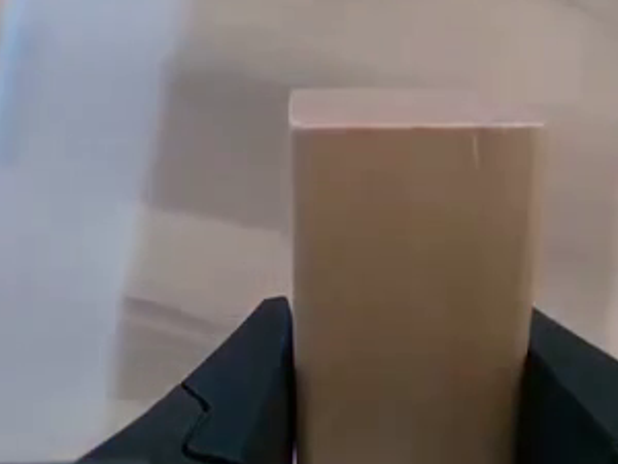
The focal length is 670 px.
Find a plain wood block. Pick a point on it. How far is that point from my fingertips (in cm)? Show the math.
Where the fingertips would meet: at (390, 326), depth ≈ 10.9 cm
Plain wood block: at (417, 172), depth ≈ 7.8 cm
Forward = object depth - fingertip depth = 7.8 - 10.9 = -3.1 cm
Right of the fingertips ≈ 0.0 cm
Down from the fingertips ≈ -2.3 cm
Distance = √(forward² + right² + down²) = √((-3.1)² + 0.0² + (-2.3)²) = 3.9 cm
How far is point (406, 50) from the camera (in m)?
0.160
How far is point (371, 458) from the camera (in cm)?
8.8
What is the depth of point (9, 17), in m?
0.156
